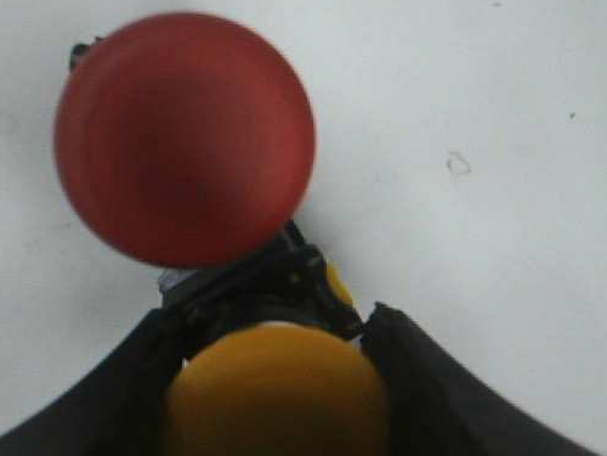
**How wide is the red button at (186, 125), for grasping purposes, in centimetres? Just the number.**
3.7

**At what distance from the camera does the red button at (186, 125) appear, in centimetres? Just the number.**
8.3

